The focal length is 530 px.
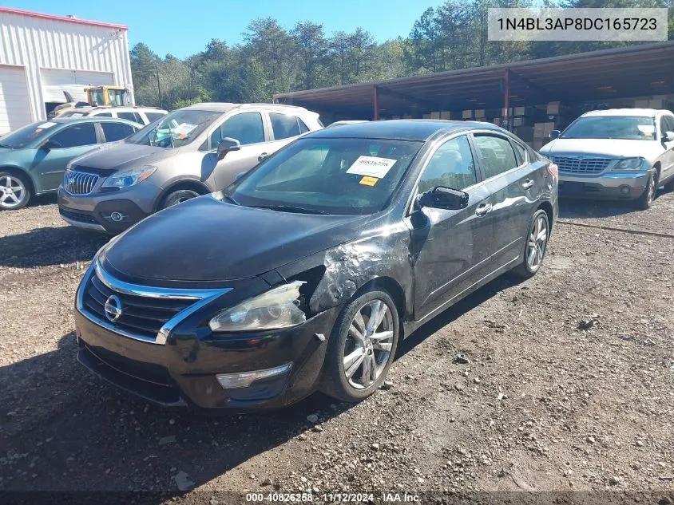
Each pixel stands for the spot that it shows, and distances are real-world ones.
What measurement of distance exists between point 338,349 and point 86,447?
1408mm

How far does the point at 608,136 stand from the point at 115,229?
8.67 meters

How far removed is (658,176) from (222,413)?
30.3 ft

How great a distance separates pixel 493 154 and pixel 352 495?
3.32 meters

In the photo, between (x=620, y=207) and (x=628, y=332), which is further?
(x=620, y=207)

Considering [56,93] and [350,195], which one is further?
[56,93]

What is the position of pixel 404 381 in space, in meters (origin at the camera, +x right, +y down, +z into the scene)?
(0.44, 0.85, 3.46)

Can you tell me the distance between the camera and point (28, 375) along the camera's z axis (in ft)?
11.3

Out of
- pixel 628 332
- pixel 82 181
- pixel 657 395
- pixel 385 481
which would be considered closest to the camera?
pixel 385 481

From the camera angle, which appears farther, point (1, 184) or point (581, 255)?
point (1, 184)

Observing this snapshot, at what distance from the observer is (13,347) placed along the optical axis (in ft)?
12.7

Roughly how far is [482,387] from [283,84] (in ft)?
193

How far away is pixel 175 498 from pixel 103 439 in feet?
2.12

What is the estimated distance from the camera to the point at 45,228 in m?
7.66

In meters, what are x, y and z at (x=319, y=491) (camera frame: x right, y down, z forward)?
(-0.08, 1.13, 2.48)

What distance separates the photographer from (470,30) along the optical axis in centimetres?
5068

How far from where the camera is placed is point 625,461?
2.69 m

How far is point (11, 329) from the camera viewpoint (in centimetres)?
418

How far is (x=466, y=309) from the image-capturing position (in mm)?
4698

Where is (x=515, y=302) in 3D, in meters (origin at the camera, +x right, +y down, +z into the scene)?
(1.64, 0.46, 4.83)

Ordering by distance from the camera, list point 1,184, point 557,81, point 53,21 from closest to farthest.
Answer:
point 1,184
point 557,81
point 53,21

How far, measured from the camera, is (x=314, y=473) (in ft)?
8.52

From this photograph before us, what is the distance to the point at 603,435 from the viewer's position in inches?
114
